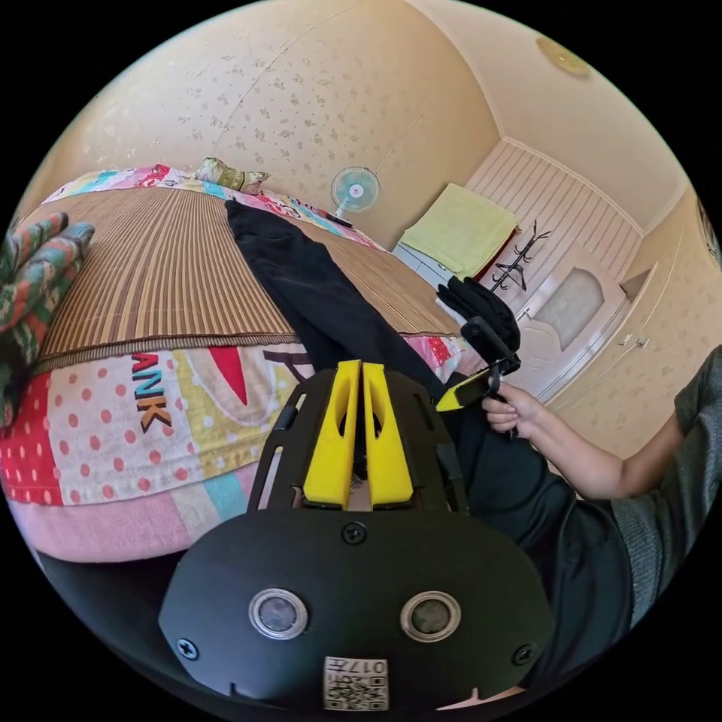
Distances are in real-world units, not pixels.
Question: What is the direct line distance between the spot at (487, 465) and the spot at (274, 292)? A rough figure will do.
Answer: 22in

Question: Which has the larger distance to the camera, the spot at (277, 526) or the spot at (497, 454)?
Answer: The spot at (497, 454)

Question: Less than 3in from the camera: is that where the spot at (411, 552) is? True or false?
Answer: True

Question: Compute the norm of the vector from the spot at (497, 454) to the spot at (411, 552). A rough figure will do.
Answer: 20in

Question: Estimate depth: the spot at (274, 292). A rough figure will do.
Answer: 13in

